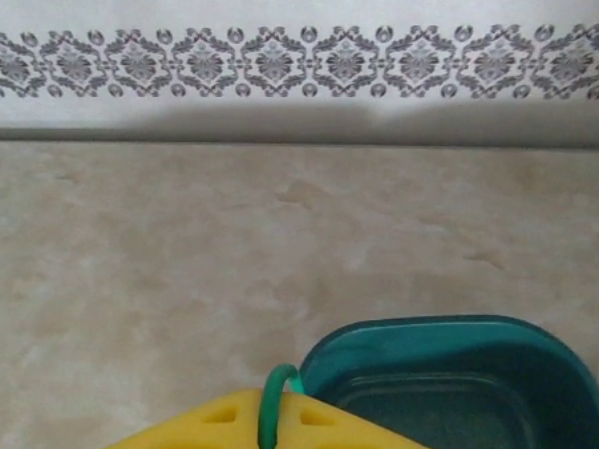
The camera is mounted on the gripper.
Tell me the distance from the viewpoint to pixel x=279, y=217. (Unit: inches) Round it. 17 in
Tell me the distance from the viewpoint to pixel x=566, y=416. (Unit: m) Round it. 0.30 m
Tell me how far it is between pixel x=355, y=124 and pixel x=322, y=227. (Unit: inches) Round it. 5 in
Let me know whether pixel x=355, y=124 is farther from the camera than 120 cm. no
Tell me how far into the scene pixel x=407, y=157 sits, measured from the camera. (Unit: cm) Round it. 47 cm
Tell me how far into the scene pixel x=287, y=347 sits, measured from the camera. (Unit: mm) 371 mm
